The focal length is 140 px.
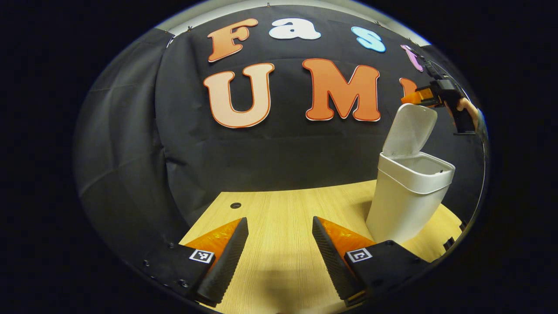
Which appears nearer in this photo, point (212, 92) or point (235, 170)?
point (212, 92)

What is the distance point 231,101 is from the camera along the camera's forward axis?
494mm

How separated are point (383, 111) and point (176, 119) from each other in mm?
914

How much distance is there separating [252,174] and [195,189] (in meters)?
0.29

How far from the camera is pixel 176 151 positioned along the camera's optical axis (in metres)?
0.46

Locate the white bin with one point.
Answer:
[409,199]

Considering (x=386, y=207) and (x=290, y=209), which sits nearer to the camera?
(x=386, y=207)

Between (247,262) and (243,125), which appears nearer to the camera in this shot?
(247,262)

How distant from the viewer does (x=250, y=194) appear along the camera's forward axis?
70.7 cm

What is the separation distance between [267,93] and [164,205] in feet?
2.14

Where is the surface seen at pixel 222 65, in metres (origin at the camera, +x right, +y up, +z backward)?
(-0.234, 0.448, -0.417)

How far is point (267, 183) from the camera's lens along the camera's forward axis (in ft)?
2.23

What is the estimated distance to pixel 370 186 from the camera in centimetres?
65.0

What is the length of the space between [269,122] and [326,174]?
1.257ft

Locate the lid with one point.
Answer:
(409, 130)

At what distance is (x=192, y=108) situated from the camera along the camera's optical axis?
0.48 meters

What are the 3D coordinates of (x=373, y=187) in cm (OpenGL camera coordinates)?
(52.6, -17.2, -63.1)

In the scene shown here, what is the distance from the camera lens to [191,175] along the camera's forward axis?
1.772 feet

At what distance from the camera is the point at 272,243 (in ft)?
1.28
